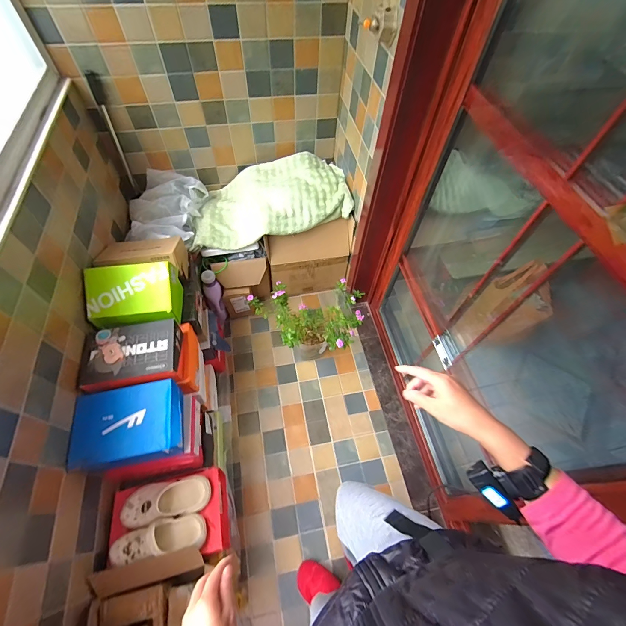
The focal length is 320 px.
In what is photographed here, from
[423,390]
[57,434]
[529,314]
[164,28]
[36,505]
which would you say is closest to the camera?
[423,390]

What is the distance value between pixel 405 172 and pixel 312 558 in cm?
147.6

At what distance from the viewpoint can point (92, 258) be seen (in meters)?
1.162

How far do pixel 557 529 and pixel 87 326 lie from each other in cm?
126.6

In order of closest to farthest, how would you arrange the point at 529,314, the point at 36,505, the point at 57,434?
the point at 36,505 < the point at 57,434 < the point at 529,314

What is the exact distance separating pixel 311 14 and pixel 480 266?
1.381 m

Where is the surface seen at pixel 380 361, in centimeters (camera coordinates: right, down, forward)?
(36.0, 25.9, 168.5)

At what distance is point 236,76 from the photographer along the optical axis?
1.312m

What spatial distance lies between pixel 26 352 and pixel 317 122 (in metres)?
1.473

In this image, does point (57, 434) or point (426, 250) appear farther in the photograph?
point (426, 250)

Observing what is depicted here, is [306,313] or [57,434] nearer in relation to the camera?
[57,434]

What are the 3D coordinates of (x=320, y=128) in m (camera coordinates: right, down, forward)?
(0.035, -0.913, 1.562)

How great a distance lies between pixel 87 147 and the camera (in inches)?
49.48

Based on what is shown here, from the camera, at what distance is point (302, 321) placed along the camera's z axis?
1.358 m

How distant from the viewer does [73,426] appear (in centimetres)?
90.4

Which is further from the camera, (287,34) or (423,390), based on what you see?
(287,34)

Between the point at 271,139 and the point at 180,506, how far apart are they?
1587mm

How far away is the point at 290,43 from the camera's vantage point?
126.3 cm

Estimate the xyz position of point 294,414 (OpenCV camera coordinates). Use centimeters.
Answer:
(-8.5, 47.7, 148.2)

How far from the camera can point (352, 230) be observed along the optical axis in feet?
5.057

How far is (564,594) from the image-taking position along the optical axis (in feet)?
0.641

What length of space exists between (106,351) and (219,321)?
661 millimetres

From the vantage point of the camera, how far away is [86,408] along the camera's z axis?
3.066 feet
